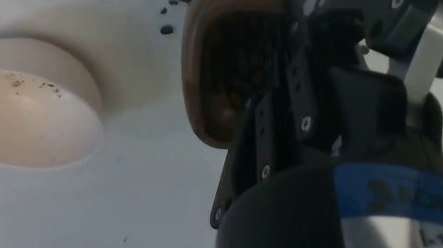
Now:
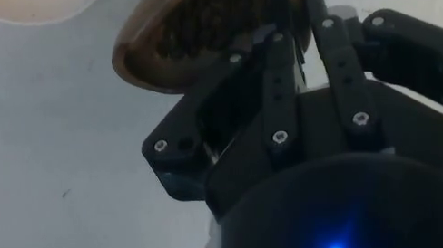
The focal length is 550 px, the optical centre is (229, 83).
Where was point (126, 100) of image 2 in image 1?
[155, 180]
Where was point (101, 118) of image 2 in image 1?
[138, 192]
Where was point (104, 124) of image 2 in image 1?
[142, 196]
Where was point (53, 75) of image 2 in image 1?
[89, 169]
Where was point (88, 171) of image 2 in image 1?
[138, 225]
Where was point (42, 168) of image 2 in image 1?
[100, 226]
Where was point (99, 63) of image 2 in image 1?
[125, 159]
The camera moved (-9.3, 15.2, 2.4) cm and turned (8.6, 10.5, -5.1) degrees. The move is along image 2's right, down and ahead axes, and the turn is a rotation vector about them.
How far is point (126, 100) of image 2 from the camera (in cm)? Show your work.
In image 1: (155, 180)
Lens distortion: small
With the camera's turn undone = (155, 180) rotated by (-8.6, -10.5, 5.1) degrees = (30, 262)
Parallax in y = 262 - 100 = 162 px
Pixels from centre = 262 - 83 = 179 px
Depth = (focal length * move down - pixels from centre * move ahead) / parallax = (550 * 15.2 - 179 * 2.4) / 162 = (8360 - 429.6) / 162 = 7930.4 / 162 = 49.0 cm
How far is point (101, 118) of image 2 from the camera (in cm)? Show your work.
In image 1: (138, 192)
Lens distortion: small
With the camera's turn undone = (138, 192) rotated by (-8.6, -10.5, 5.1) degrees = (9, 275)
Parallax in y = 275 - 118 = 157 px
Pixels from centre = 275 - 83 = 192 px
Depth = (focal length * move down - pixels from centre * move ahead) / parallax = (550 * 15.2 - 192 * 2.4) / 157 = (8360 - 460.8) / 157 = 7899.2 / 157 = 50.3 cm
